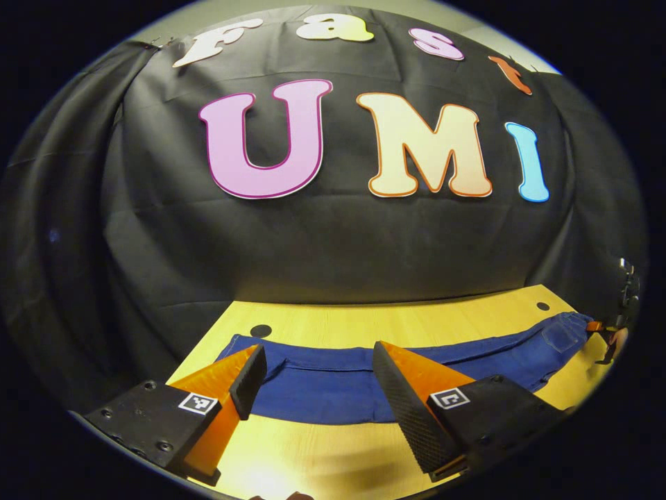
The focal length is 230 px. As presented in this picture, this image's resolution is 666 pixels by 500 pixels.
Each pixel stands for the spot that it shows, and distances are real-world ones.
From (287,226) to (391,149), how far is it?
30.1cm

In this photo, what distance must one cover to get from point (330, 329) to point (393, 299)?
192 millimetres

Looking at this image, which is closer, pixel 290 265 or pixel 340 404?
pixel 340 404

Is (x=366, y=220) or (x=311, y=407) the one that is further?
(x=366, y=220)

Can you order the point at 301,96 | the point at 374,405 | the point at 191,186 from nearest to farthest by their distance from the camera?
1. the point at 374,405
2. the point at 301,96
3. the point at 191,186

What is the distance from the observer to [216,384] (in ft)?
0.263

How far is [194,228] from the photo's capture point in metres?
0.508

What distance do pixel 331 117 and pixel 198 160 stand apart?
0.337 meters

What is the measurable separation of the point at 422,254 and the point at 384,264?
9.9cm

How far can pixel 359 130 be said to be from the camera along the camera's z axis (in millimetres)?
406

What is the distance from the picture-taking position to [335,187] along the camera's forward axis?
1.486 ft

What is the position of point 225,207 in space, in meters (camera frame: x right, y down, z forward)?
(-0.258, -0.118, 0.480)

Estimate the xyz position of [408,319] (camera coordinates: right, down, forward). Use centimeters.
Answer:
(19.8, 19.9, 52.3)

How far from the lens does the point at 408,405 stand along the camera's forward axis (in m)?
0.073

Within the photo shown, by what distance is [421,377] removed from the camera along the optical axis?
0.092 meters

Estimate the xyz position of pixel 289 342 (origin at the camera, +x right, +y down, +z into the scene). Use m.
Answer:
(-0.096, 0.238, 0.460)

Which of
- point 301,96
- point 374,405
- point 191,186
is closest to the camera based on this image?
point 374,405

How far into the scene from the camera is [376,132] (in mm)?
406

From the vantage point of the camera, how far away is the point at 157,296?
59.5cm

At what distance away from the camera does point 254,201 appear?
47.2 centimetres

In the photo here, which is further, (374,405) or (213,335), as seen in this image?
(213,335)

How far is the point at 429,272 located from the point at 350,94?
518 millimetres

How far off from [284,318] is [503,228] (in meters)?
0.658
